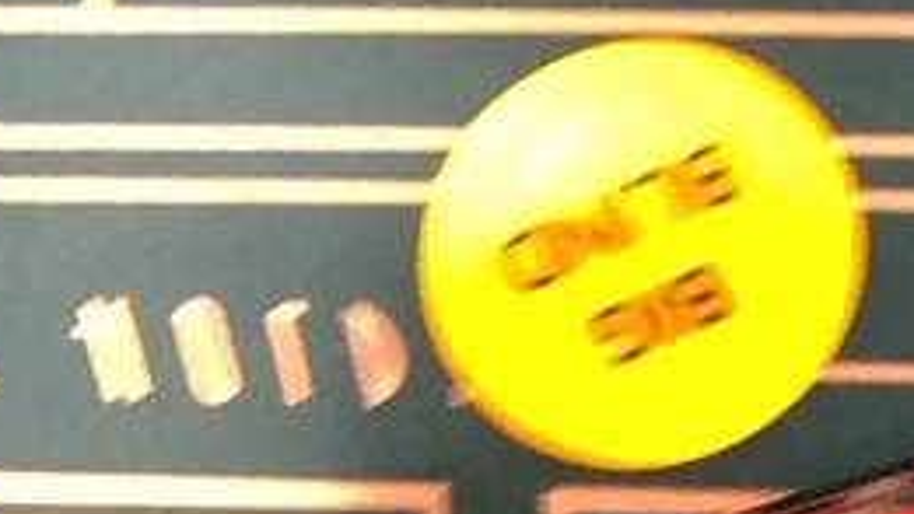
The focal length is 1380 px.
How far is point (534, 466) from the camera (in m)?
0.170
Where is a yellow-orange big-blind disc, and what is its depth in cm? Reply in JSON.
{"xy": [642, 232], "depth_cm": 15.5}
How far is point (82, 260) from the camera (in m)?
0.164
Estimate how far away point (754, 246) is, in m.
0.155
